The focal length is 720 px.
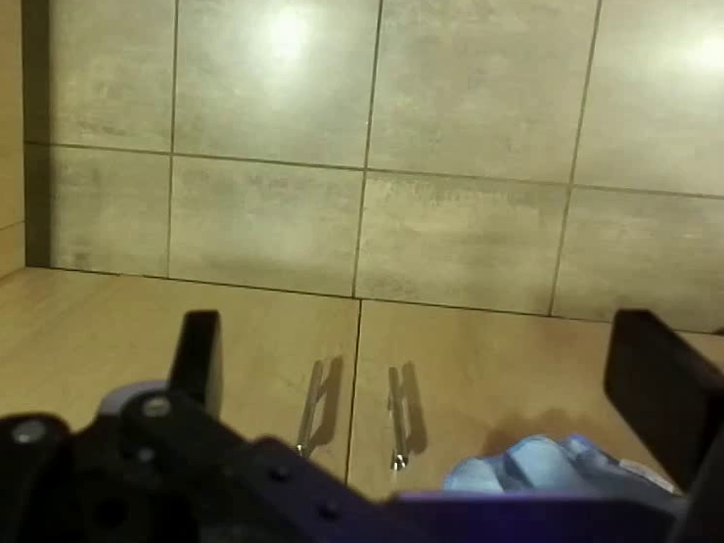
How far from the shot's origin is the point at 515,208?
1.278 meters

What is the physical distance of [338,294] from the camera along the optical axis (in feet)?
4.309

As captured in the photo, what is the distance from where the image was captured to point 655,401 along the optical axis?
0.148 meters

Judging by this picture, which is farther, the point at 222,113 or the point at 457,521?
the point at 222,113

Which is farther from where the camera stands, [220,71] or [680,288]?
[680,288]

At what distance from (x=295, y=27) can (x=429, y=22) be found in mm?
222

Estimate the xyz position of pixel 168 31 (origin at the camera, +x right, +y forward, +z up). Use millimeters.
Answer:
(-334, 1208, 415)

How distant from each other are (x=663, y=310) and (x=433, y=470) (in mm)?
790

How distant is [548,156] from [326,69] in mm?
405

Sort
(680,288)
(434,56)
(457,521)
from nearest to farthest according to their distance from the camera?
(457,521) < (434,56) < (680,288)

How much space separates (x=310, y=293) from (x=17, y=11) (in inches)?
26.70

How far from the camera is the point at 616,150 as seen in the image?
125.5 centimetres

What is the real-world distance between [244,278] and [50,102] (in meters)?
0.471

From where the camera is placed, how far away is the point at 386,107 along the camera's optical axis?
1.238m

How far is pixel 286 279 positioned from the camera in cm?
130.7

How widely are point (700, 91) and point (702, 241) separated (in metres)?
0.251

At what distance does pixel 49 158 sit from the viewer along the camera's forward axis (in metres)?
1.254

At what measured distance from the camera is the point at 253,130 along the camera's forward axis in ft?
4.087

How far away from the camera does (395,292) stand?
51.67 inches

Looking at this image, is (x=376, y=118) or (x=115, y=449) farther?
(x=376, y=118)

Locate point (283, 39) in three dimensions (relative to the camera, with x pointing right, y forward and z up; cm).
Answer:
(-13.6, 121.2, 39.6)

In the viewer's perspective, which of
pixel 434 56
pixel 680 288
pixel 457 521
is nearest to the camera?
pixel 457 521

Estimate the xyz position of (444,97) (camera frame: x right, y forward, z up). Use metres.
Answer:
(0.137, 1.234, 0.296)
